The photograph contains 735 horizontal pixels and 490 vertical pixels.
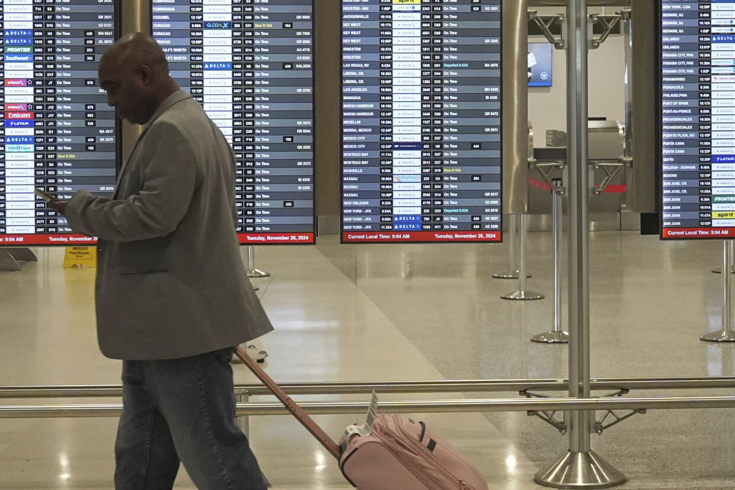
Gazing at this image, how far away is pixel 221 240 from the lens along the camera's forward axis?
10.5 ft

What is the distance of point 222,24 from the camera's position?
4658mm

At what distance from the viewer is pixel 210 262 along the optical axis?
3.17m

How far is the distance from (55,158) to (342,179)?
1.13 meters

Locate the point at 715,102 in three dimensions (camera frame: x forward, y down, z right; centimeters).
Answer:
(478, -57, 139)

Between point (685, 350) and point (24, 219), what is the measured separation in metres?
4.36

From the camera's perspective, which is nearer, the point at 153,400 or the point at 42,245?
the point at 153,400

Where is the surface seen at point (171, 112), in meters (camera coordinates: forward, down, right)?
(3.15, -0.35, -0.52)

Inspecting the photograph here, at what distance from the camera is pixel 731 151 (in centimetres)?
481

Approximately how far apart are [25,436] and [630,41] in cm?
318

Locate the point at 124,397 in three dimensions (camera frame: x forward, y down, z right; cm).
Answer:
(333, 43, -69)

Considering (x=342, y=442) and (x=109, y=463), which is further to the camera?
(x=109, y=463)

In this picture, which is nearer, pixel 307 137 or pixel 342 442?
pixel 342 442

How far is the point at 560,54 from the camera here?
1828 cm

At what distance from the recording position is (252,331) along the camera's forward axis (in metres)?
3.21

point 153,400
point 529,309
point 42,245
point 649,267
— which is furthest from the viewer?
point 649,267

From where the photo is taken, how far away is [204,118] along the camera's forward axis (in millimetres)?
3229

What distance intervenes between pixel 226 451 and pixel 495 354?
13.8 ft

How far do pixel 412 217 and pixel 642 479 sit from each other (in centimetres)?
136

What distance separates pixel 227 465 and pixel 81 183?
183cm

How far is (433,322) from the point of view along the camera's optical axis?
8.42 m

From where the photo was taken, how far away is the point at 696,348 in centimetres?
742

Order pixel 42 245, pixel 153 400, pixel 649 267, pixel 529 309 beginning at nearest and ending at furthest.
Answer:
pixel 153 400
pixel 42 245
pixel 529 309
pixel 649 267
